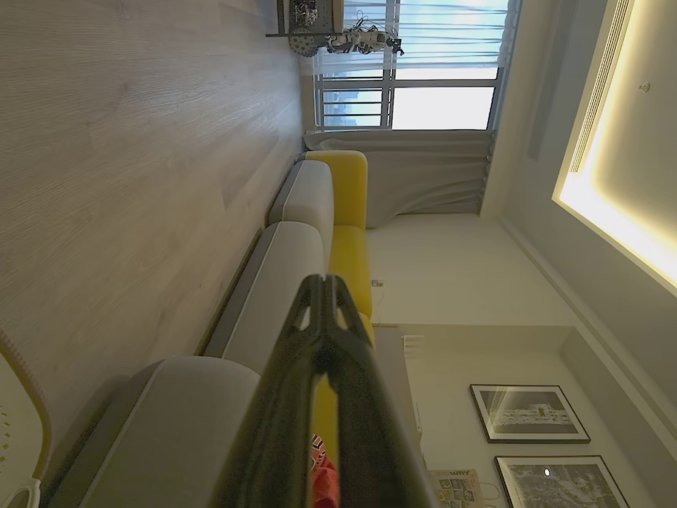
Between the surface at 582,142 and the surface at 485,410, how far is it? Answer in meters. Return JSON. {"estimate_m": 2.47}
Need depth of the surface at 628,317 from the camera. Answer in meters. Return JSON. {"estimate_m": 2.50}
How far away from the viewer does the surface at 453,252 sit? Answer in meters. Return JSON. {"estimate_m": 3.48}
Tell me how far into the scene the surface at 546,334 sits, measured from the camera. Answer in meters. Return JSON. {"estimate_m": 2.67}
